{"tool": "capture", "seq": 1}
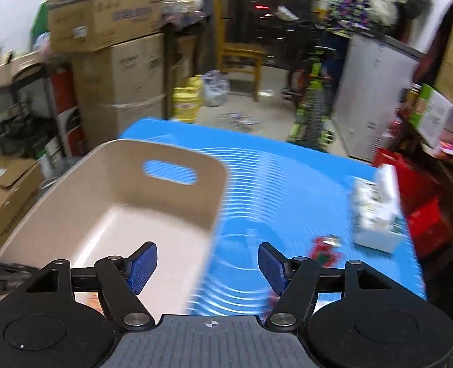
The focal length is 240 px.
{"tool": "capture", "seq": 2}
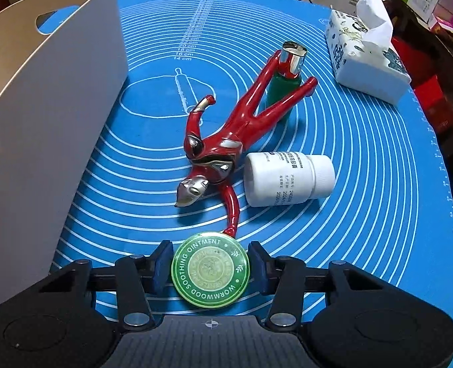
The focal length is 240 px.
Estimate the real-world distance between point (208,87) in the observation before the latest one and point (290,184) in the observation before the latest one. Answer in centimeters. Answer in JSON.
{"result_cm": 146.1}
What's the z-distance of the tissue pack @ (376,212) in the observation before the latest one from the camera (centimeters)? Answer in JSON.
{"result_cm": 34.4}
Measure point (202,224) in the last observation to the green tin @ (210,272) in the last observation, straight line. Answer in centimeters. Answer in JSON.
{"result_cm": 5.5}
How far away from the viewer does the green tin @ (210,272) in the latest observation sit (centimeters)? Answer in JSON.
{"result_cm": 12.2}
